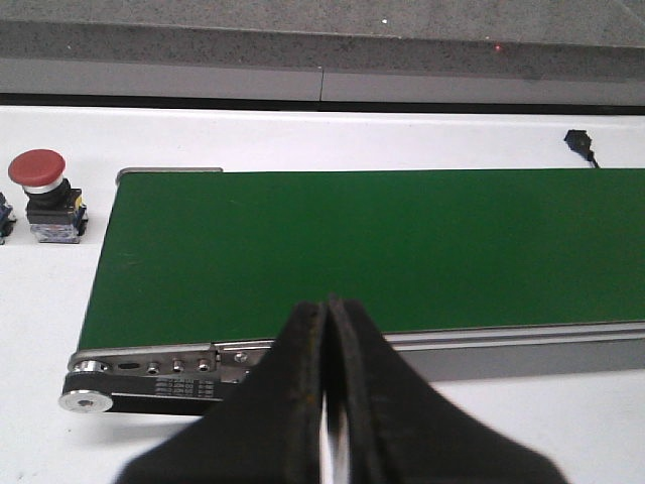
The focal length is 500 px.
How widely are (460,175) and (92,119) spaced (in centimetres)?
38.2

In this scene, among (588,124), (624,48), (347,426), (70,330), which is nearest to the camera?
(347,426)

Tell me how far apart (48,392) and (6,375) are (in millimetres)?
34

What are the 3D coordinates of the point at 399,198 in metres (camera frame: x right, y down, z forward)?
(0.060, -0.018, 0.393)

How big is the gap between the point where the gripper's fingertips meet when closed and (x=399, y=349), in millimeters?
211

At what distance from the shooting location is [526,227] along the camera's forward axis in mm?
382

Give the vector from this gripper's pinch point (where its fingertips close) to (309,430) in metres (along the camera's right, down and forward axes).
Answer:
(-0.001, -0.007, -0.053)

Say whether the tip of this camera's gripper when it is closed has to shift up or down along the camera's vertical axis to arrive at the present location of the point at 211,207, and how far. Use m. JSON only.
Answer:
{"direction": "up", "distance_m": 0.044}

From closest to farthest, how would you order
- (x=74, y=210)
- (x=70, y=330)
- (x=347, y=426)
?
(x=347, y=426) < (x=70, y=330) < (x=74, y=210)

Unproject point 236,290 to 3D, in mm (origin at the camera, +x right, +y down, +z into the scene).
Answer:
(-56, 45, 322)

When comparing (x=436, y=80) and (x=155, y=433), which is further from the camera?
(x=436, y=80)

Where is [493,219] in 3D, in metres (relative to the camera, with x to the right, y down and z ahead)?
(0.131, -0.002, 0.385)

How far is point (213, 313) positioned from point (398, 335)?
116 millimetres

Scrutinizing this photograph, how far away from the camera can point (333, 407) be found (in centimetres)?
10.8

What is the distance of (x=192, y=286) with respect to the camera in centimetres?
32.1

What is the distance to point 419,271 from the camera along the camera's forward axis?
34.5 cm

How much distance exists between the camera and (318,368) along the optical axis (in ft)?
0.292

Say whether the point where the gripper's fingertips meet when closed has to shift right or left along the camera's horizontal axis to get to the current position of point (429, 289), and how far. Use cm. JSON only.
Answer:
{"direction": "right", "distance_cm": 7.2}

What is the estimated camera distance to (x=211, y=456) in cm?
5.6

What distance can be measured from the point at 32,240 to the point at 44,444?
177 mm

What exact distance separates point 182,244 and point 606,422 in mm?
323

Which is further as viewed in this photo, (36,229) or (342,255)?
(36,229)

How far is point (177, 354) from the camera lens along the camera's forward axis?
0.289 metres

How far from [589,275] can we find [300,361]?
33.1 cm

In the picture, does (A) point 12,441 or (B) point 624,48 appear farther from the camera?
(B) point 624,48

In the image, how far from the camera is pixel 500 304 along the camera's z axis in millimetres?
332

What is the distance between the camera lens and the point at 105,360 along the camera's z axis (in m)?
0.284
